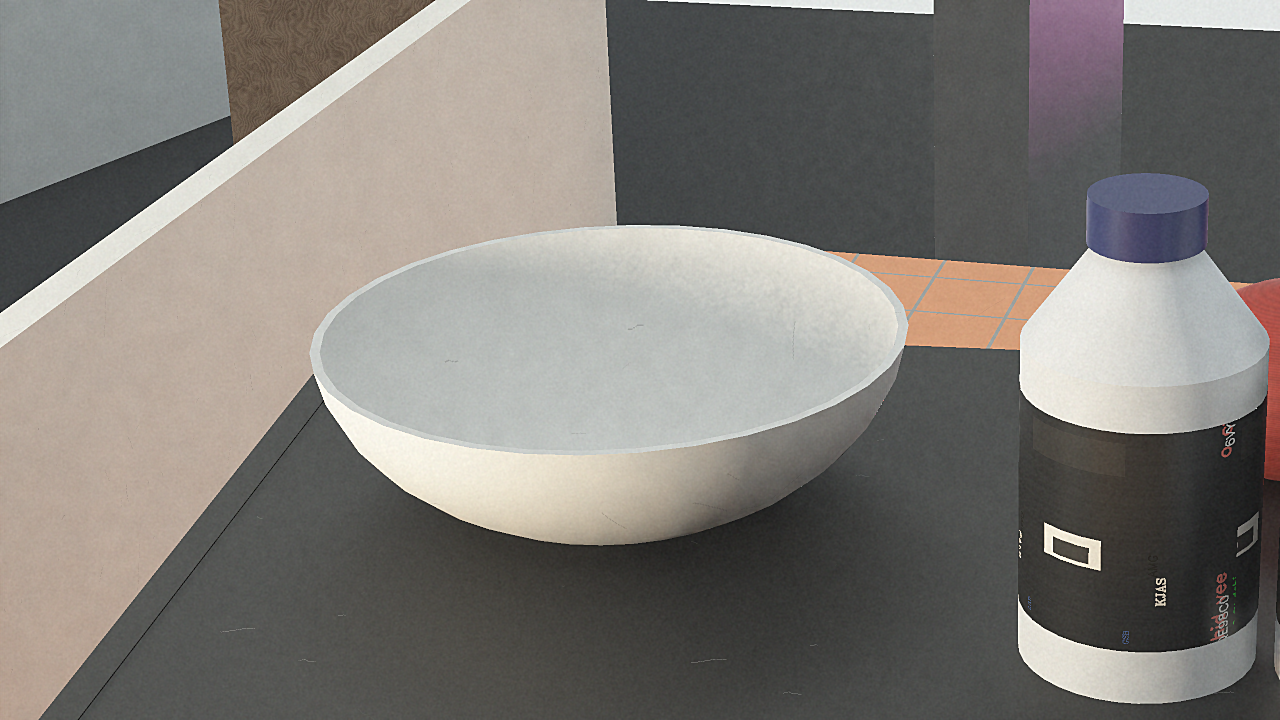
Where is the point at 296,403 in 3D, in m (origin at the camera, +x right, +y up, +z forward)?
(-0.112, -0.014, 0.936)

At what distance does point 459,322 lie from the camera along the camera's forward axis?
2.999 feet

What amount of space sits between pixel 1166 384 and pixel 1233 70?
438.0cm

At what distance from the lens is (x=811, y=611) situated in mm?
789

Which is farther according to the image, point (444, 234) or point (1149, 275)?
point (444, 234)

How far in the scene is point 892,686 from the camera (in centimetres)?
74.9

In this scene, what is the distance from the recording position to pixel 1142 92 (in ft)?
15.967

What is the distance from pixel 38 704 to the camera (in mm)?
1226

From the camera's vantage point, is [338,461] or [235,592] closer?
[235,592]

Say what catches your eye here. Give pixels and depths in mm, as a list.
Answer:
- bowl (610, 377): 918 mm

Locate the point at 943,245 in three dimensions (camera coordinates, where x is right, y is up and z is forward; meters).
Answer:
(0.390, 0.147, 3.680)

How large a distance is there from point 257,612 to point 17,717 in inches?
17.46

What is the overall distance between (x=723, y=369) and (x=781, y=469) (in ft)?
0.403

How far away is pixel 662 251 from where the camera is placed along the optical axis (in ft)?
3.044

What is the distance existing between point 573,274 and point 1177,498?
10.79 inches

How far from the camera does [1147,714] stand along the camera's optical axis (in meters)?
0.730

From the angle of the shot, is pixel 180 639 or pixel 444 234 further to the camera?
pixel 444 234

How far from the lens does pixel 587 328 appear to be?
92.6cm
